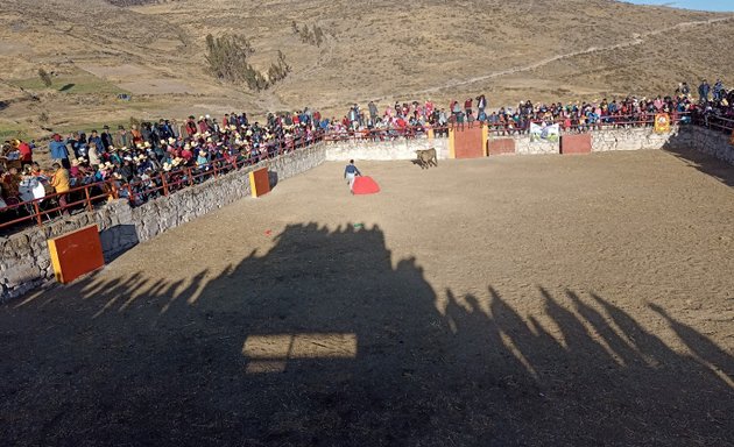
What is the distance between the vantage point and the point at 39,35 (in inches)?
2623

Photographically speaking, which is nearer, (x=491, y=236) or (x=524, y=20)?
(x=491, y=236)

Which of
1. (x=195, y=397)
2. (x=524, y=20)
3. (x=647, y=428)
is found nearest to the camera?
(x=647, y=428)

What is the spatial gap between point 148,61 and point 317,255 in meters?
64.2

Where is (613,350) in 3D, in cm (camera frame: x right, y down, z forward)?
(366, 190, 747)

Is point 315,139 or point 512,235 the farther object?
point 315,139

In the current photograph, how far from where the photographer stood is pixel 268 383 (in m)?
7.14

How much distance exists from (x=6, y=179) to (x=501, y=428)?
1261 cm

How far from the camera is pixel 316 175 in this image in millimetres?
23922

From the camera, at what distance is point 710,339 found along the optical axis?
297 inches

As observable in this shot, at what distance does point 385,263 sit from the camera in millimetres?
11633

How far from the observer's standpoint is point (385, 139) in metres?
27.3

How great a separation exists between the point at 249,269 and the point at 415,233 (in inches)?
183

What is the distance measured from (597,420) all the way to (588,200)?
1097 centimetres

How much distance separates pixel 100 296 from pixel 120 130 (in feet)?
44.2

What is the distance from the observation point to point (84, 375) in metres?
7.57

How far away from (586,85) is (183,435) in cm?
5624

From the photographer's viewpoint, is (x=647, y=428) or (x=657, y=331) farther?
(x=657, y=331)

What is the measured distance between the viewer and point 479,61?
208 feet

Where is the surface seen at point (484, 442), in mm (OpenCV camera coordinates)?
(1346, 2524, 5781)

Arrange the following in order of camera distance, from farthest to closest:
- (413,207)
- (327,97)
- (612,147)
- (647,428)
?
(327,97), (612,147), (413,207), (647,428)

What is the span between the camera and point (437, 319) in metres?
8.79

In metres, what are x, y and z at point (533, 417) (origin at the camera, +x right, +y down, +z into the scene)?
(2.03, 2.38, 6.16)
